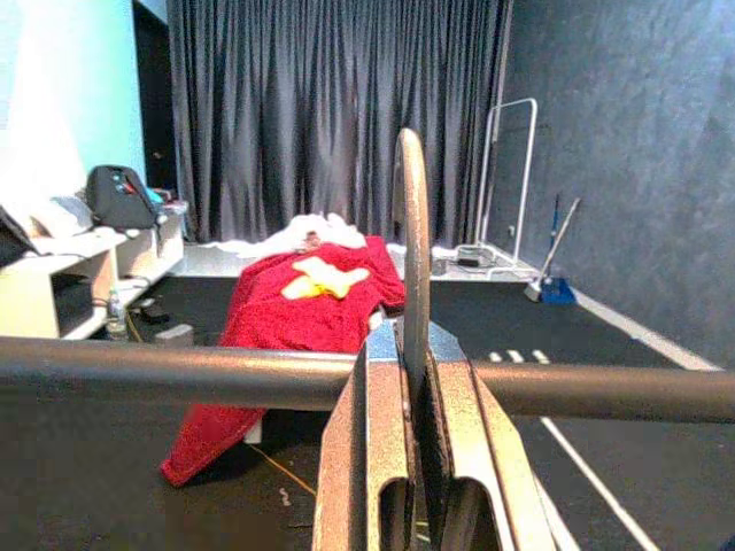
Q1. Work out how far pixel (330,498) is from the camera's viewpoint. Roughly is fine. Reply in plain English.
A1. The range from the camera to pixel (330,498) is 65 millimeters.

Q2. Which sits further from the lens, pixel (410,448) or pixel (332,247)? Reply in plain English.
A2. Checking pixel (332,247) against pixel (410,448), the farther from the camera turns out to be pixel (332,247).

Q3. Pixel (329,432) further away than pixel (271,304)? True or false?
A3. False

Q4. Who's closer to the camera, pixel (376,286) or pixel (408,289)? Reply in plain English.
A4. When pixel (376,286) and pixel (408,289) are compared by distance to the camera, the closer is pixel (408,289).

